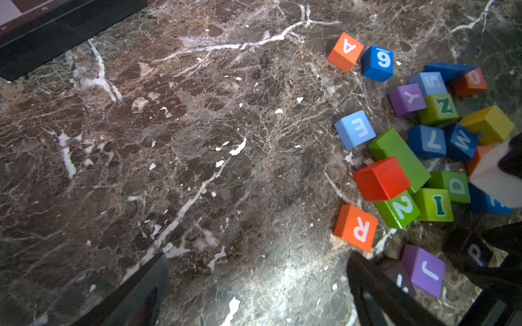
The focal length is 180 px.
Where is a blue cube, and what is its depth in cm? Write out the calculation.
Pixel: (354, 128)
Opposite edges: (340, 137), (369, 122)
Size in pixels = sqrt((369 - 340)**2 + (137 - 122)**2) = 33 px
Real size ~ 3.2 cm
Depth = focal length * real size / size in pixels = 180 * 3.2 / 33 = 17.5 cm
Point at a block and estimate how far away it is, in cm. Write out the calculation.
Pixel: (356, 226)
Opposite edges: (349, 242), (364, 212)
Size in pixels = sqrt((364 - 349)**2 + (242 - 212)**2) = 34 px
Real size ~ 3.0 cm
Depth = focal length * real size / size in pixels = 180 * 3.0 / 34 = 15.9 cm
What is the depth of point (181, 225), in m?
0.156
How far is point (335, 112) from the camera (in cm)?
20.4
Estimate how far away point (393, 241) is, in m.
0.180
